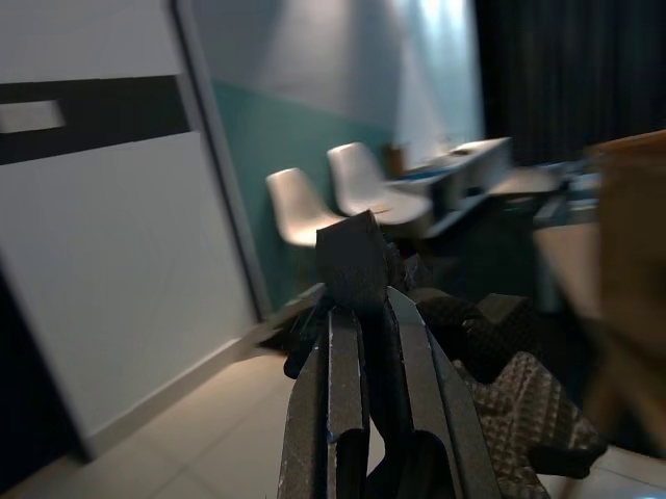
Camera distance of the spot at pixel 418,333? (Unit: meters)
0.088 m.
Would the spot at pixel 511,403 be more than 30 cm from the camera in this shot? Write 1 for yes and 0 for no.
0
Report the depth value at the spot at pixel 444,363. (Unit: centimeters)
8.1 cm.
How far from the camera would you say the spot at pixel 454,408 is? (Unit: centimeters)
7.3 cm.
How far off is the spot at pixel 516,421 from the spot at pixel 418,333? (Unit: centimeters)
4.1 cm.
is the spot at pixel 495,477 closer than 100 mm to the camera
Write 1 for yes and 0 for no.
1
